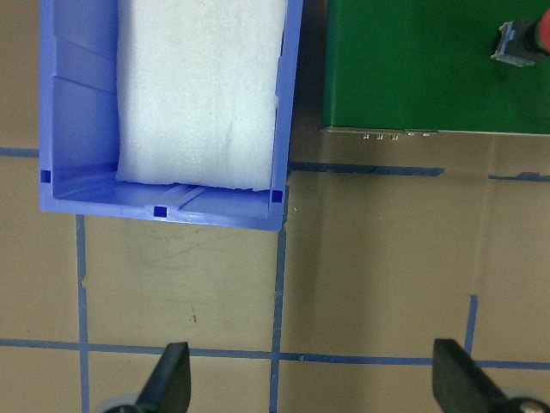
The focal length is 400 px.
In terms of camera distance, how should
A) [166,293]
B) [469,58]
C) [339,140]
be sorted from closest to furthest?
[469,58] < [339,140] < [166,293]

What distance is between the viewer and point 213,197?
15.54 inches

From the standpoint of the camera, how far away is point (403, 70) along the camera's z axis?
0.37 meters

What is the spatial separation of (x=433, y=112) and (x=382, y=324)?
0.26 meters

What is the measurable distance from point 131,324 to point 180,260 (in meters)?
0.10

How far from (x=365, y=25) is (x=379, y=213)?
20.7cm

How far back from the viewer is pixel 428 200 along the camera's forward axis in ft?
1.54

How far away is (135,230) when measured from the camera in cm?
47.3

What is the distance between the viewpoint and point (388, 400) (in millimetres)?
511

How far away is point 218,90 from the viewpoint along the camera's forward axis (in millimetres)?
413

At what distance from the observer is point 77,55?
343 millimetres

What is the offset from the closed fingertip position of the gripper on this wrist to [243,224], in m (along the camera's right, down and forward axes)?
(-0.041, -0.044, 0.176)

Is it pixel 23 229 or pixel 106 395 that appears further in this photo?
pixel 106 395

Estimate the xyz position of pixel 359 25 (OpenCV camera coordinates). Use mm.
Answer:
(76, -169, 368)

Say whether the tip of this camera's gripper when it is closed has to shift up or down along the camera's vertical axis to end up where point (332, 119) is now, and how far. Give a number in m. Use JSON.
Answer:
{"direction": "up", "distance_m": 0.142}

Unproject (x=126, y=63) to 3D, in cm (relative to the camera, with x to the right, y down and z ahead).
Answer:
(-15.4, -14.8, 40.8)

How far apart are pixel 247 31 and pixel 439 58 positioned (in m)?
0.19

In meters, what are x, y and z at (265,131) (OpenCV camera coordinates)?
(-0.012, -0.081, 0.420)

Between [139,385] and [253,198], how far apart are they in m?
0.29

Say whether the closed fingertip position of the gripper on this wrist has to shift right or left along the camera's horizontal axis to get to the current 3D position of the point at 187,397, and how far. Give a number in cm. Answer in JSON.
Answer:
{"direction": "left", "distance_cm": 4.5}

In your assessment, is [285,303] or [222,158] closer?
[222,158]

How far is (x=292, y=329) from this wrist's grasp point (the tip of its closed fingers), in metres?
0.35

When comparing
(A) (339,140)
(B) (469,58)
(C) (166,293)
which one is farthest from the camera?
(C) (166,293)

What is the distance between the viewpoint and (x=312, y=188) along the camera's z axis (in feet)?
1.53

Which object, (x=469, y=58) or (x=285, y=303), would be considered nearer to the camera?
(x=469, y=58)

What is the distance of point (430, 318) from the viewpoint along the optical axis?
493mm

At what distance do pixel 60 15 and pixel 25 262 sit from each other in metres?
0.30
